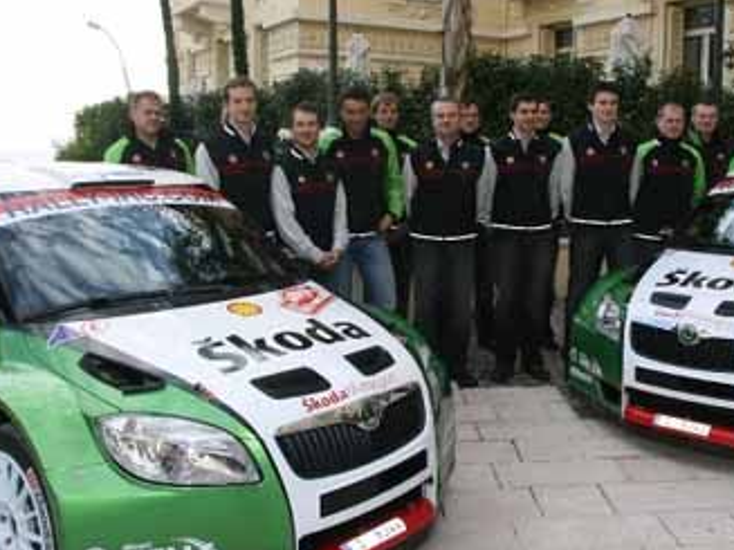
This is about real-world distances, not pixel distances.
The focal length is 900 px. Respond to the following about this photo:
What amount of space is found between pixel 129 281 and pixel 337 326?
0.88 m

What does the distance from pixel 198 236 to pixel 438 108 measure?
219cm

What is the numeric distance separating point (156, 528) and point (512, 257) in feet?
12.3

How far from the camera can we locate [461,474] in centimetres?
463

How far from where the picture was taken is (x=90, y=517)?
9.50 feet

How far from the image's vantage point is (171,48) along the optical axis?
27458 mm

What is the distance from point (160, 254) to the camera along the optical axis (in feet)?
13.2

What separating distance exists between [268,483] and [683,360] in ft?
8.11

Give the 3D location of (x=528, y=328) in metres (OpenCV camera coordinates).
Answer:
(1.14, 0.38, 6.30)

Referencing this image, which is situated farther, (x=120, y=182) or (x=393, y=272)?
(x=393, y=272)

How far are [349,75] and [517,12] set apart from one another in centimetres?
709

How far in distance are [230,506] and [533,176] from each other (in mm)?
3708

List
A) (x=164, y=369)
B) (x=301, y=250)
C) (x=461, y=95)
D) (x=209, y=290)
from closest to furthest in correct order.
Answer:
(x=164, y=369)
(x=209, y=290)
(x=301, y=250)
(x=461, y=95)

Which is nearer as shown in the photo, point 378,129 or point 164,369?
point 164,369

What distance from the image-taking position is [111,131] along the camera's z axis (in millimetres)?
27276

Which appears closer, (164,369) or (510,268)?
(164,369)

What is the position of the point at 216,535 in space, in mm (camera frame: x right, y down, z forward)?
(-475, 828, 2976)

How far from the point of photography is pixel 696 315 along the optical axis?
456 centimetres

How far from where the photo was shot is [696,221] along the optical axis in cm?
568

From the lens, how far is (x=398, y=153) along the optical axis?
6.48 meters

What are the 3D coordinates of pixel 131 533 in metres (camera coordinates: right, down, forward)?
(-0.73, 0.80, 2.91)

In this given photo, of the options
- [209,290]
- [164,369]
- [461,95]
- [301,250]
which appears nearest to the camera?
[164,369]

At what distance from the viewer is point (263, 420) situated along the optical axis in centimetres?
309
